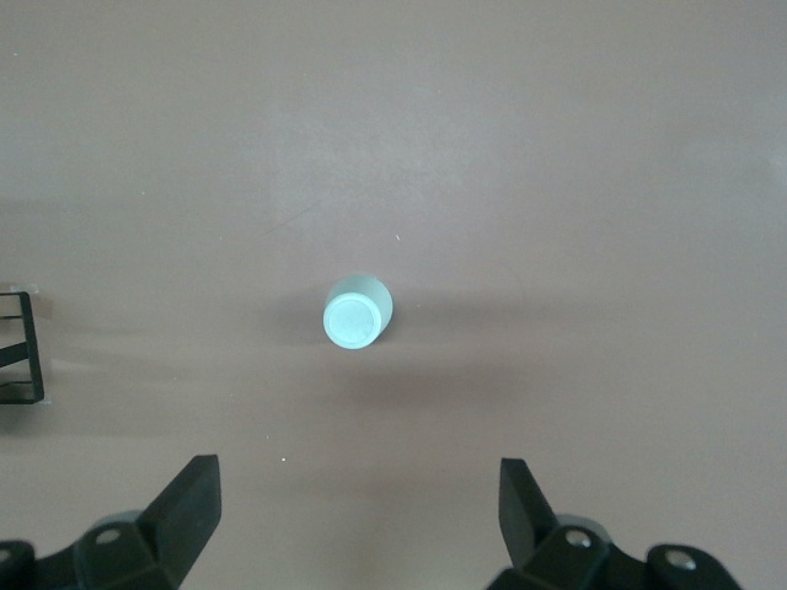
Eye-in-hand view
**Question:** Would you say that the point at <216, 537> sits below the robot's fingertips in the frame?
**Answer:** Yes.

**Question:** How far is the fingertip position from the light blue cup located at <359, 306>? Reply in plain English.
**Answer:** Looks like 296mm.

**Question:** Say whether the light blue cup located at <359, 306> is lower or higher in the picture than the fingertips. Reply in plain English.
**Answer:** The light blue cup located at <359, 306> is higher in the picture.

